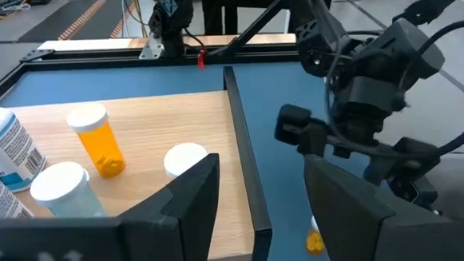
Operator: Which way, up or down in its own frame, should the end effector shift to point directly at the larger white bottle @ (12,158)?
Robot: You'd move down.
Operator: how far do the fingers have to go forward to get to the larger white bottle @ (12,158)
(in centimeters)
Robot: About 7.4 cm, forward only.
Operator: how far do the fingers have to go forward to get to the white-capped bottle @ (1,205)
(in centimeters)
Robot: About 3.3 cm, forward only.
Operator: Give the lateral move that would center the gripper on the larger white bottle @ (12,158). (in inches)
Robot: Around 7.2 in to the left.
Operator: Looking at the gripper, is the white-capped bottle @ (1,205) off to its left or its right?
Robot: Left!
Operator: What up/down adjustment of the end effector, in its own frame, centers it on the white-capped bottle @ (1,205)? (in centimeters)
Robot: You'd move 4.8 cm down.
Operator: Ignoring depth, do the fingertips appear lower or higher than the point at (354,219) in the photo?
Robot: In the photo, the fingertips appear higher than the point at (354,219).
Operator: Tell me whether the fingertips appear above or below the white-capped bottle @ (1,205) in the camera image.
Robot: The fingertips appear above the white-capped bottle @ (1,205) in the camera image.
